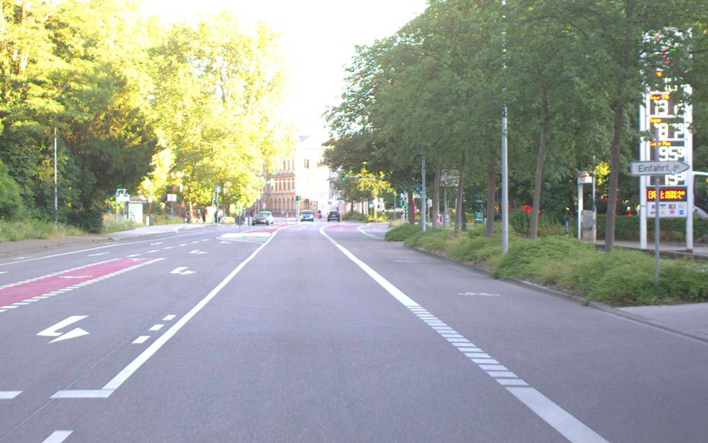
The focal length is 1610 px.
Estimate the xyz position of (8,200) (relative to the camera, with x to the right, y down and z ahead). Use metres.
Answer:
(-16.67, -0.97, 77.53)

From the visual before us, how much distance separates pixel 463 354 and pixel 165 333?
4.12m

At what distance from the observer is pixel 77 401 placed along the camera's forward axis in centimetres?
1266

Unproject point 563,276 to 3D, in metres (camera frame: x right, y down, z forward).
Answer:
(4.31, 1.13, 33.33)

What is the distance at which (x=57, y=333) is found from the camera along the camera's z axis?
65.4ft

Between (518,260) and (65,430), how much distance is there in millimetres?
28652

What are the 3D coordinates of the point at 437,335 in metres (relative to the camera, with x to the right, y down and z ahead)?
(1.02, 1.40, 19.89)

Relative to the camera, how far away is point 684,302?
87.0 ft

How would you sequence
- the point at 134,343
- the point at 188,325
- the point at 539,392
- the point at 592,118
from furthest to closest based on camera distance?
1. the point at 592,118
2. the point at 188,325
3. the point at 134,343
4. the point at 539,392

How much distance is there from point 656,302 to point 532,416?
584 inches

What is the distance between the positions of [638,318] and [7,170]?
5676 centimetres

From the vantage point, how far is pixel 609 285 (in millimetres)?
28135

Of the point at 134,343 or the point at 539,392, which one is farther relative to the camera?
the point at 134,343

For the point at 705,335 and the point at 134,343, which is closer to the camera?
the point at 134,343

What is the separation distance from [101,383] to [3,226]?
62.2 m

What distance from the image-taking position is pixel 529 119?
41033 millimetres

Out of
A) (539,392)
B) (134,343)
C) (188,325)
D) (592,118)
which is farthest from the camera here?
(592,118)

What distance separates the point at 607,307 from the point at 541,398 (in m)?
14.0

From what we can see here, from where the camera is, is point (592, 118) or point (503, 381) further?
point (592, 118)

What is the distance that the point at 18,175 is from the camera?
76.6 meters

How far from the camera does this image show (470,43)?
48.6 m

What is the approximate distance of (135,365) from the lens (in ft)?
50.8

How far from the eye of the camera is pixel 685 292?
26915 millimetres
